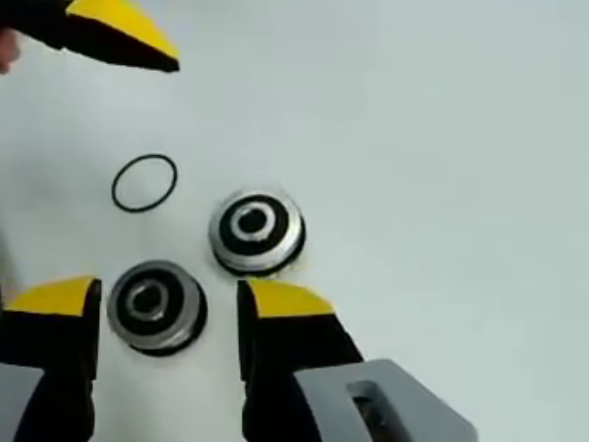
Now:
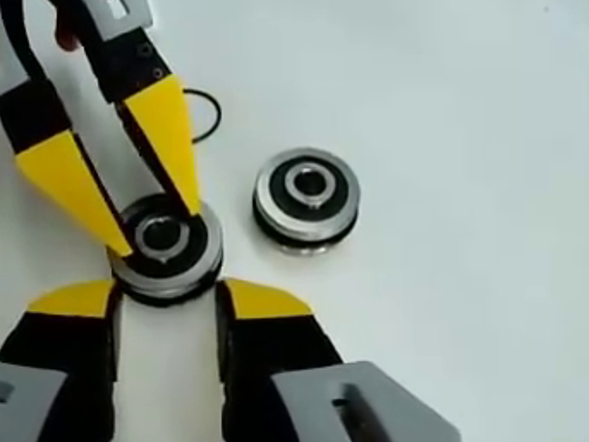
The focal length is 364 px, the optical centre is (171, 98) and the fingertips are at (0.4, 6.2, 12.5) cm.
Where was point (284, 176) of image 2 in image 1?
[229, 222]
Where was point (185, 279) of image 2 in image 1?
[176, 331]
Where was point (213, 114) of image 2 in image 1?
[170, 173]
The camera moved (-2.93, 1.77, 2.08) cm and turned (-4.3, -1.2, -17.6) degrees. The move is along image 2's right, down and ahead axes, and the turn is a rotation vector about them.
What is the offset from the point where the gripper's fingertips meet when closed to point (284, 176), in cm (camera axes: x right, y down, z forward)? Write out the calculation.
Match in image 1: (229, 222)
Lens distortion: small
Without the rotation = (229, 222) rotated by (4.3, 1.2, 17.6) degrees = (200, 205)
Shift in x = 200 - 284 = -84 px
Pixels from centre = 200 - 171 = 29 px
Depth = (focal length * move right - pixels from centre * move ahead) / shift = (364 * (-2.93) - 29 * 2.08) / (-84) = (-1066.52 - 60.32) / (-84) = -1126.84 / (-84) = 13.4 cm
Right of the camera ≈ 4.4 cm
Down from the camera ≈ 3.0 cm
From the fingertips = (right, down, depth) - fingertips = (4.4, 3.0, 13.4) - (0.4, 6.2, 12.5) = (4.0, -3.2, 0.9) cm
Between the fingers? no
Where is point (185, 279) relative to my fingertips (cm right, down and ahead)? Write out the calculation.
Match in image 1: (176, 331)
Lens distortion: too large to triangulate
Estimated depth ≈ 10.8 cm
Right of the camera ≈ 0.5 cm
Down from the camera ≈ 5.9 cm
From the fingertips = (right, down, depth) - fingertips = (0.5, 5.9, 10.8) - (0.4, 6.2, 12.5) = (0.1, -0.3, -1.7) cm
Between the fingers? yes
